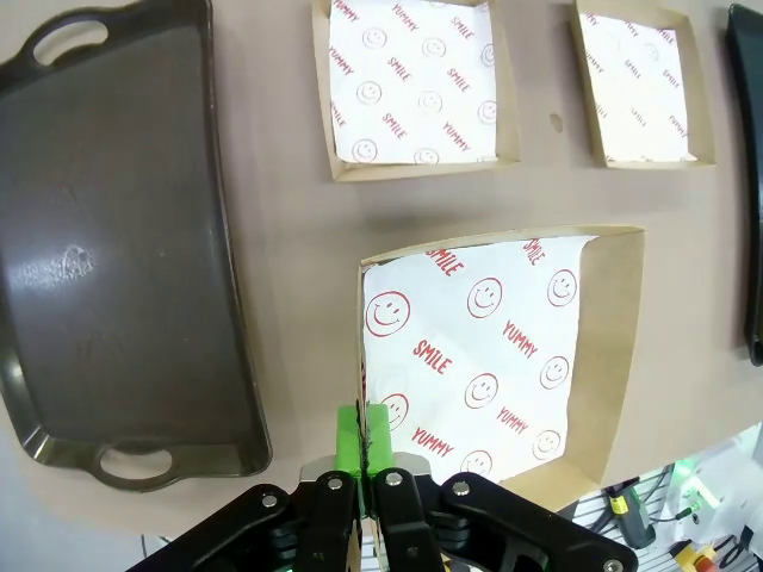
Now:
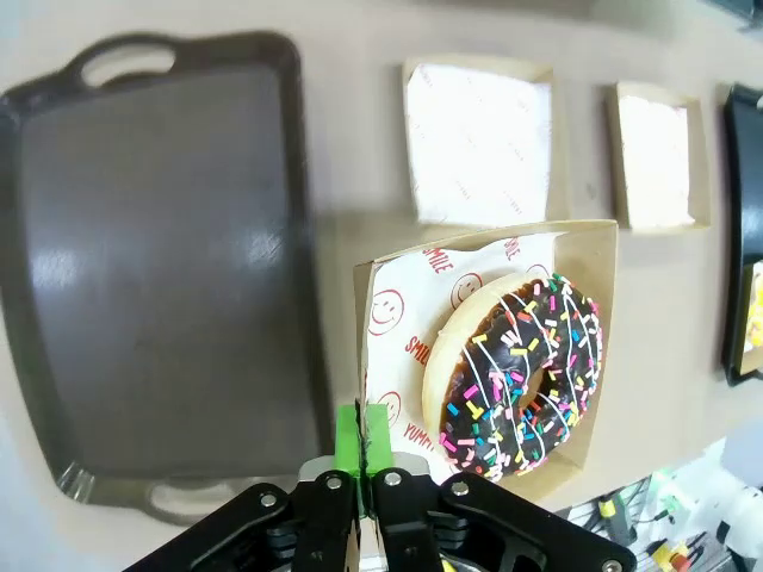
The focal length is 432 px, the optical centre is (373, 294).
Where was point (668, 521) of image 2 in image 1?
[691, 520]
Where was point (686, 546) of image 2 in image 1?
[712, 548]
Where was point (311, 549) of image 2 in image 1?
on the gripper
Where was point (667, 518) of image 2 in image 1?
[690, 517]
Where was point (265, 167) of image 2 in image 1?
[183, 119]
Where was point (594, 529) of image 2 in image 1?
[605, 528]
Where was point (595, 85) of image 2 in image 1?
[554, 4]
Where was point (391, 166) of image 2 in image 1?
[312, 105]
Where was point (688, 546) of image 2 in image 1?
[715, 549]
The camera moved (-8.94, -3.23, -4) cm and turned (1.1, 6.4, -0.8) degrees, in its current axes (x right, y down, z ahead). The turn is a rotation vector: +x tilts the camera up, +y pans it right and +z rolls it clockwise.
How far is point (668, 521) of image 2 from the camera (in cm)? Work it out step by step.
Same point in image 1: (691, 520)
Lens distortion: too large to triangulate
Depth by eye ≈ 62.6 cm
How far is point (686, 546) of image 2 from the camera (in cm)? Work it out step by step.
Same point in image 1: (712, 548)
Lens distortion: too large to triangulate
Depth by eye ≈ 66.2 cm
